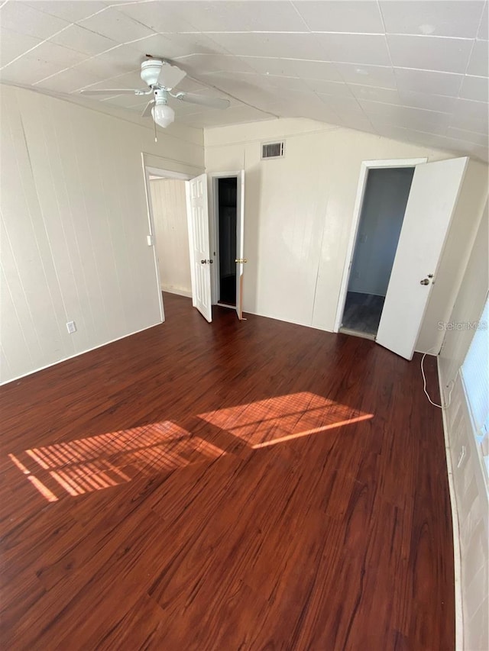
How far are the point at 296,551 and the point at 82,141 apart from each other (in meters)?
3.90

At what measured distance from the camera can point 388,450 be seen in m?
2.02

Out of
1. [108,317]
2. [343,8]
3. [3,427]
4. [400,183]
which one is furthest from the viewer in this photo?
[400,183]

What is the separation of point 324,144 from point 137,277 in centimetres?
288

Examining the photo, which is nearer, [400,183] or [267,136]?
[267,136]

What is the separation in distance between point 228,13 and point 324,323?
3.32 metres

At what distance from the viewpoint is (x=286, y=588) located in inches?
49.9

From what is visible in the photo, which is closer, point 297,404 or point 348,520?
point 348,520

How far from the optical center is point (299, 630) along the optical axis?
1143mm

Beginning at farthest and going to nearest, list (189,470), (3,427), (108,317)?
(108,317) → (3,427) → (189,470)

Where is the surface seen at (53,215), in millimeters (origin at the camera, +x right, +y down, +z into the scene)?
(-1917, -1107, 2756)

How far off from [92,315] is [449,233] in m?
4.14

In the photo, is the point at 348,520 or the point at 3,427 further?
the point at 3,427

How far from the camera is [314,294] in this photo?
393cm

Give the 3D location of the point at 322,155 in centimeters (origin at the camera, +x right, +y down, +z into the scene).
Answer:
(96, -209, 337)

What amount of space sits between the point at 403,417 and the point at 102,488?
2353 millimetres

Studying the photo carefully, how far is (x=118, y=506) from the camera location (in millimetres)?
1606

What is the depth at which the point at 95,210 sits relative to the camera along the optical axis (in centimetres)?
307

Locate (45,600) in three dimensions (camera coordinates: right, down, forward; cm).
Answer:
(-88, 122, 121)

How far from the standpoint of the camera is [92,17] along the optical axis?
1354 mm

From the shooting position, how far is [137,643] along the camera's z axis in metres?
1.09

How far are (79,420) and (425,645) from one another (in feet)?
7.99

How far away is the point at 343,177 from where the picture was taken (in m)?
3.32
